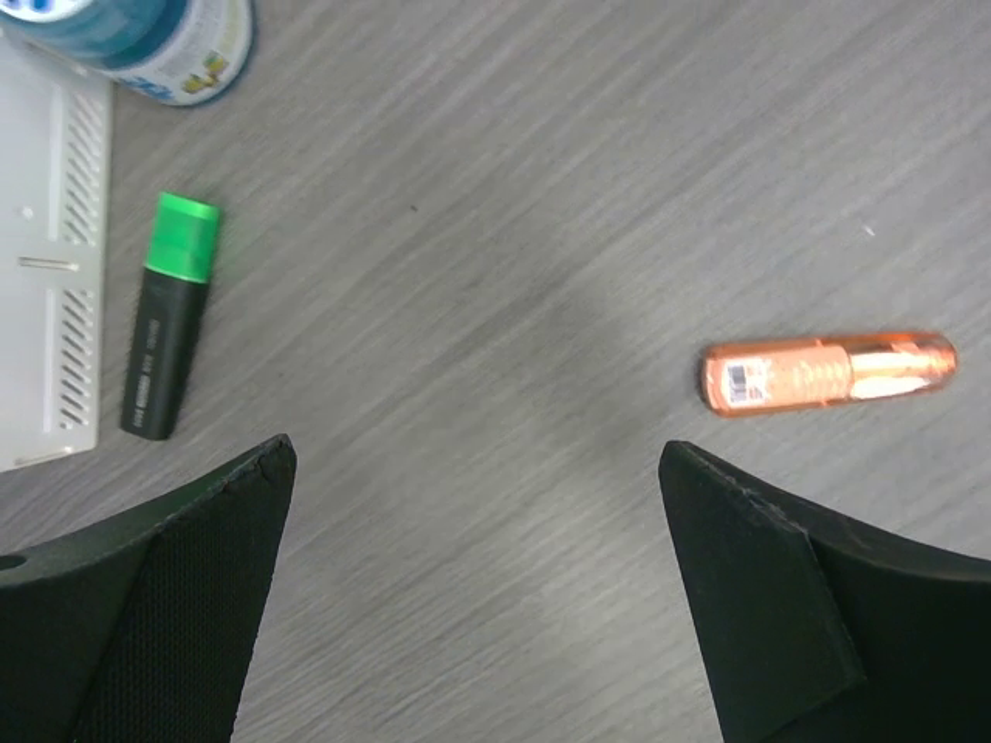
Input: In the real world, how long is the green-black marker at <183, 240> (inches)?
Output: around 4in
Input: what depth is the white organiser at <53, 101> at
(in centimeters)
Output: Approximately 24cm.
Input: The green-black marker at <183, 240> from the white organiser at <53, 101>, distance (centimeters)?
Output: Around 7cm.
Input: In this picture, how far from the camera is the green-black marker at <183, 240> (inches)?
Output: It's 10in away.
